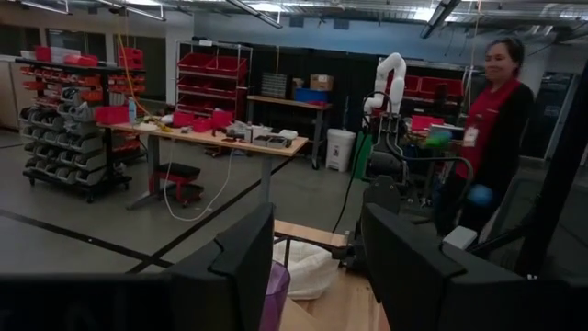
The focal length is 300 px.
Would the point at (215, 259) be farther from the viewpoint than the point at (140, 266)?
No
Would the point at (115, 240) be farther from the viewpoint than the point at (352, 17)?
No
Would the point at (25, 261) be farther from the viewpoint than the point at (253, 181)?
No
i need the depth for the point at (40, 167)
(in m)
3.24 m
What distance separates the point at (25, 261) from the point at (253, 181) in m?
2.50 m
